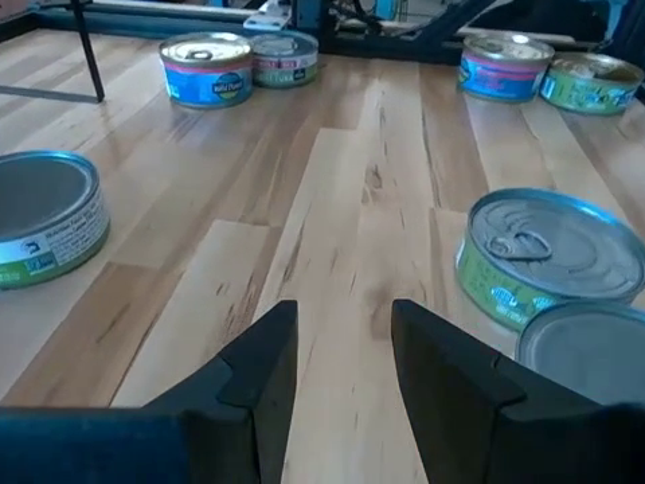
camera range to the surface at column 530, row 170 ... 0.34 meters
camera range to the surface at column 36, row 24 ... 0.56 meters
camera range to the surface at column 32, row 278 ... 0.21 meters
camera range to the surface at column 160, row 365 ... 0.19 meters
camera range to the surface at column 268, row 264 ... 0.24 meters
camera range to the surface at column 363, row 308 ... 0.22 meters
